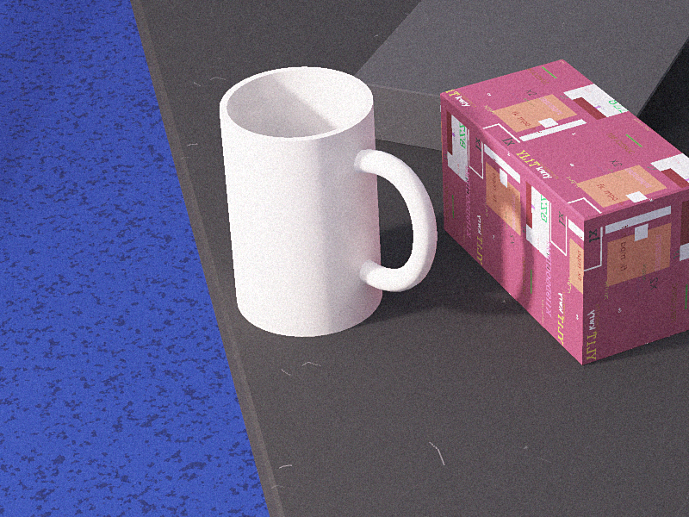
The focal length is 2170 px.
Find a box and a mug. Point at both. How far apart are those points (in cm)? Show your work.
Box: at (569, 207), depth ≈ 89.4 cm
Mug: at (313, 202), depth ≈ 91.7 cm
Offset across the image ≈ 10.6 cm
Depth offset = 91.7 − 89.4 = 2.3 cm
Distance = √(offset across the image² + depth offset²) = √(10.6² + 2.3²) = 10.8 cm
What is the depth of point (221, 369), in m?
2.309
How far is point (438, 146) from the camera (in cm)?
108.2
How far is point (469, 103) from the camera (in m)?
0.971
